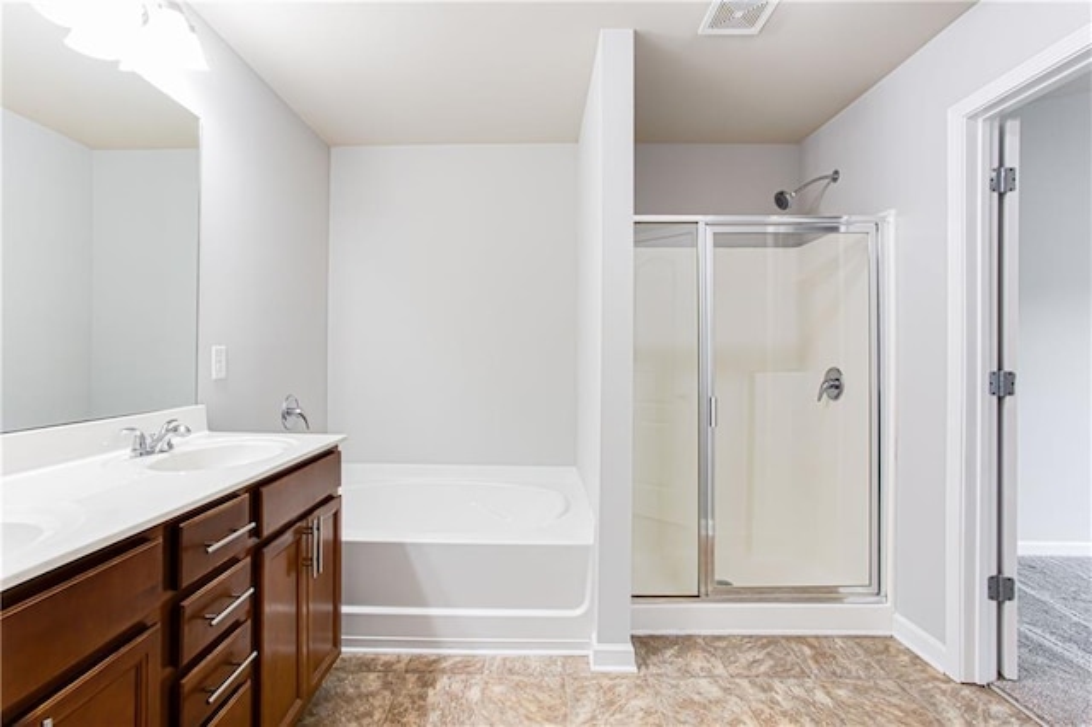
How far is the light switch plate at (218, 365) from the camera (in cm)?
215.2
